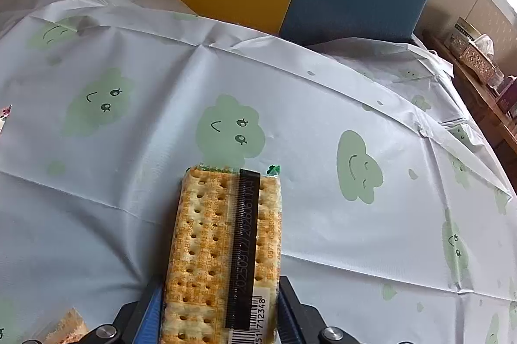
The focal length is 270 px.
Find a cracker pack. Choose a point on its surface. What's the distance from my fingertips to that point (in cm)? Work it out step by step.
Where the fingertips would meet: at (220, 283), depth ≈ 12.9 cm
Cracker pack: at (225, 255), depth ≈ 10.9 cm
Forward = object depth - fingertip depth = 10.9 - 12.9 = -2.0 cm
Right of the fingertips ≈ 0.2 cm
Down from the fingertips ≈ -1.8 cm
Total distance = √(forward² + right² + down²) = √((-2.0)² + 0.2² + (-1.8)²) = 2.7 cm
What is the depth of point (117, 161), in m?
0.143
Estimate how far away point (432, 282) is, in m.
0.147
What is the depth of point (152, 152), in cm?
14.9
